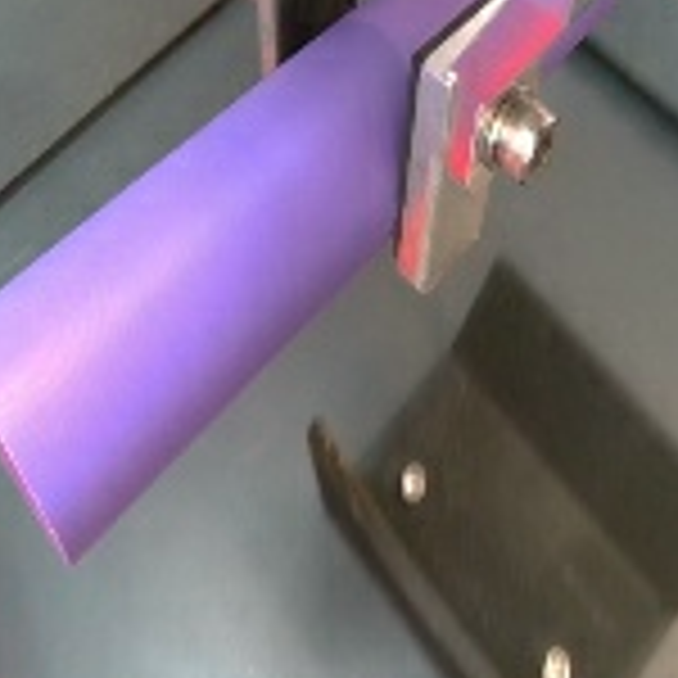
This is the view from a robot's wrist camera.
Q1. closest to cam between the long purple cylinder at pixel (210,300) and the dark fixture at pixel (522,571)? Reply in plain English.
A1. Out of the long purple cylinder at pixel (210,300) and the dark fixture at pixel (522,571), closest to the camera is the long purple cylinder.

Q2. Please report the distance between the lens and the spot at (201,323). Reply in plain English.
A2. The camera sees the spot at (201,323) at a depth of 0.115 metres.

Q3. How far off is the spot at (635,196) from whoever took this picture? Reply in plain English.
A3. The distance from the camera to the spot at (635,196) is 0.346 metres.

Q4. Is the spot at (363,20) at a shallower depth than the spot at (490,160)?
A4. nope

